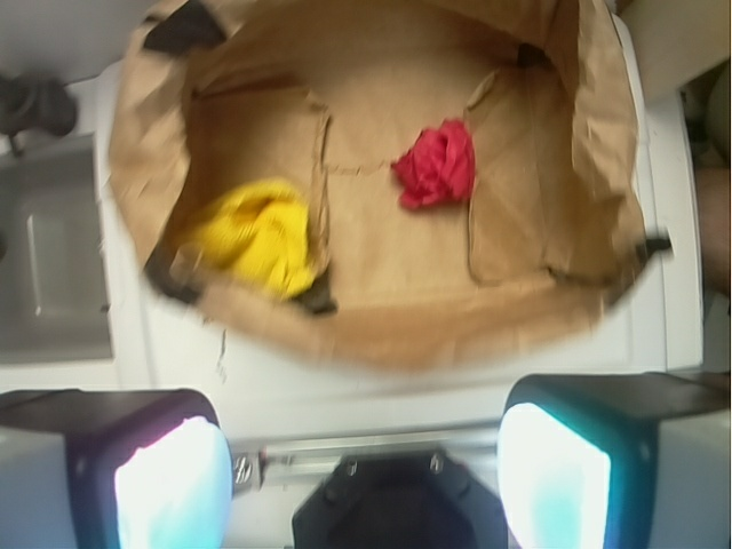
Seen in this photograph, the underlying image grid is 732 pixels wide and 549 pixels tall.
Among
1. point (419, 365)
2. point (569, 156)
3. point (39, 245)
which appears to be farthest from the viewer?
point (39, 245)

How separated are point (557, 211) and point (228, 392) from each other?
0.889ft

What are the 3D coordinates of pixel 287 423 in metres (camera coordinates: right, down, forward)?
(-0.045, 0.106, 0.277)

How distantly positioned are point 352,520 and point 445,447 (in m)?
0.082

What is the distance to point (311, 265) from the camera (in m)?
0.243

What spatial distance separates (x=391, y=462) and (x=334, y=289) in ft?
0.418

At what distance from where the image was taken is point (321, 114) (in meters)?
0.264

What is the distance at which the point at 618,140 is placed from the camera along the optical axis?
16.5 centimetres

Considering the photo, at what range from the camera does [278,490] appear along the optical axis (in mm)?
298

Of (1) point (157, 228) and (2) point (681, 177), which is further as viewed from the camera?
(2) point (681, 177)

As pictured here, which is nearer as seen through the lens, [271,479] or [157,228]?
[157,228]

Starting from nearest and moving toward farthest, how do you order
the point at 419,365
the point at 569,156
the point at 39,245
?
1. the point at 419,365
2. the point at 569,156
3. the point at 39,245

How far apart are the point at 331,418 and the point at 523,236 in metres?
0.190

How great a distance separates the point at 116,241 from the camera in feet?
0.927

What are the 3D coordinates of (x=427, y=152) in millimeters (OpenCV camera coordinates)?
(48, -78, 229)

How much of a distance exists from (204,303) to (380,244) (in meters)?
0.144

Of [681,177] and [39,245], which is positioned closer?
[681,177]

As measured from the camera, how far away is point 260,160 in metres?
0.270

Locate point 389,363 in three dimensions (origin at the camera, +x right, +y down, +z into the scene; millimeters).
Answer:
(16, 33, 149)

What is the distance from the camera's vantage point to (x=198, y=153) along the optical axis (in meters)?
0.270

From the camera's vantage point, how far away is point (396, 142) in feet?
0.882

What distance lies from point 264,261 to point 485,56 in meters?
0.212

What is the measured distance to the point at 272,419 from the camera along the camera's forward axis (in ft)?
0.911
